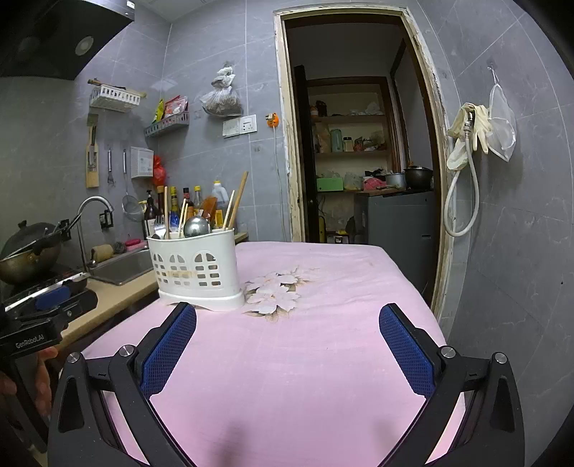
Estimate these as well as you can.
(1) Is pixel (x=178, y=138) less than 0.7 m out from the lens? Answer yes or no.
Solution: No
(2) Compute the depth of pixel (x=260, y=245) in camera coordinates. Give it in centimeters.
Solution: Roughly 71.5 cm from the viewpoint.
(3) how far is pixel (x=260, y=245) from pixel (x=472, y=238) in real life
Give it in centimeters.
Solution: 92.1 cm or so.
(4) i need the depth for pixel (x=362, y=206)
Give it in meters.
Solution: The camera is 1.345 m from pixel (x=362, y=206).
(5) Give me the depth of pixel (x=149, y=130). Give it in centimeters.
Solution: Pixel (x=149, y=130) sits about 91.9 cm away.
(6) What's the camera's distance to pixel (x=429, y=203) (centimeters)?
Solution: Pixel (x=429, y=203) sits about 113.9 cm away.
